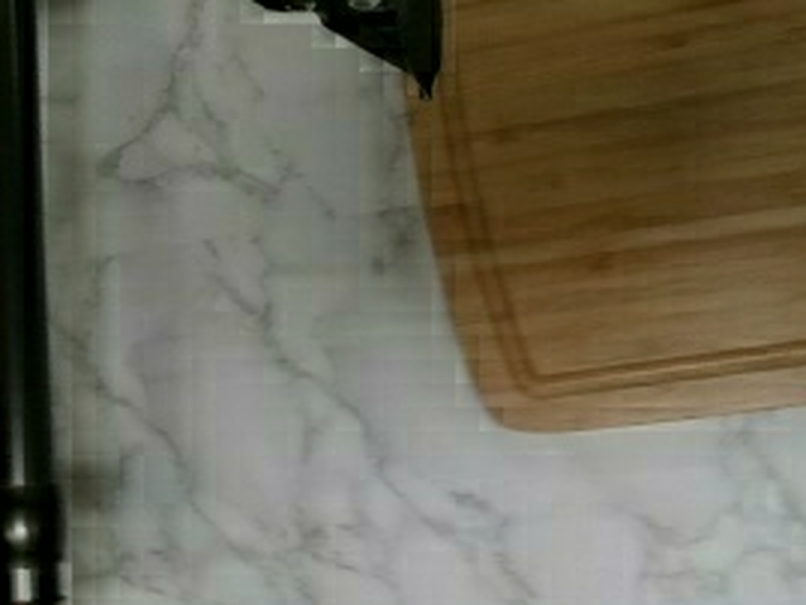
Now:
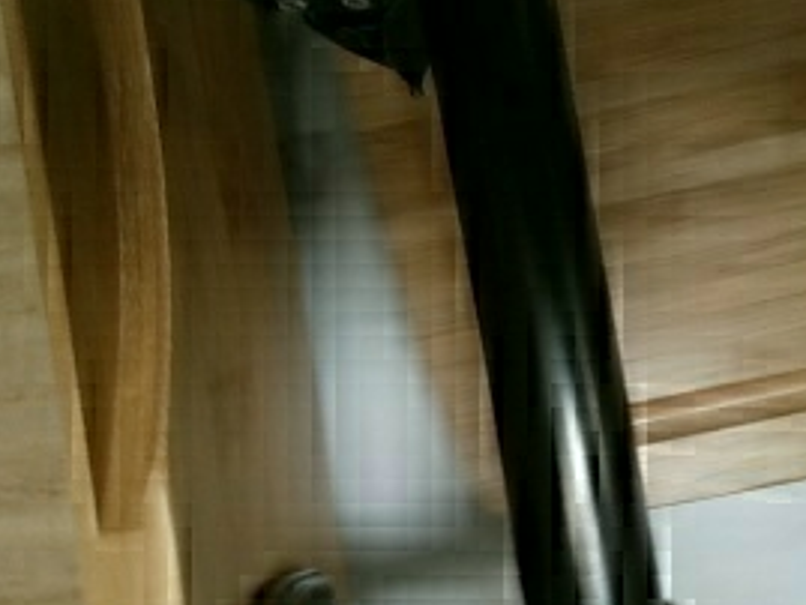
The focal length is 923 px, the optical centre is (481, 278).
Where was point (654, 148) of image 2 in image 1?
[609, 225]
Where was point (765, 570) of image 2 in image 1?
[666, 481]
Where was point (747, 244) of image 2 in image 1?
[660, 283]
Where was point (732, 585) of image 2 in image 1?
[646, 488]
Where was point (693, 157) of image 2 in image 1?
[632, 231]
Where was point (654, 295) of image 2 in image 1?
[604, 309]
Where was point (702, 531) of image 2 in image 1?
[630, 454]
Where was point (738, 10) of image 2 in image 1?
[663, 148]
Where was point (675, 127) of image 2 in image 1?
[622, 213]
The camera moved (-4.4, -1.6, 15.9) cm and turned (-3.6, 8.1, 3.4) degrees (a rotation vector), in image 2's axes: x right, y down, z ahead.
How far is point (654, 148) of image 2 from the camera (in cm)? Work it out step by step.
Match in image 1: (609, 225)
Lens distortion: small
With the camera's turn undone = (609, 225) rotated by (3.6, -8.1, -3.4) degrees = (473, 164)
Disparity in x = 473 - 654 = -181 px
Pixels from centre = 473 - 481 = -8 px
Depth = (focal length × move right - pixels from centre × move ahead) / disparity = (923 × (-4.4) - (-8) × 15.9) / (-181) = (-4061.2 - (-127.2)) / (-181) = -3934 / (-181) = 21.7 cm
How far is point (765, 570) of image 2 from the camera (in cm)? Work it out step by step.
Match in image 1: (666, 481)
Lens distortion: small
With the camera's turn undone = (666, 481) rotated by (3.6, -8.1, -3.4) degrees = (541, 411)
Disparity in x = 541 - 765 = -224 px
Pixels from centre = 541 - 481 = 60 px
Depth = (focal length × move right - pixels from centre × move ahead) / disparity = (923 × (-4.4) - 60 × 15.9) / (-224) = (-4061.2 - 954) / (-224) = -5015.2 / (-224) = 22.4 cm
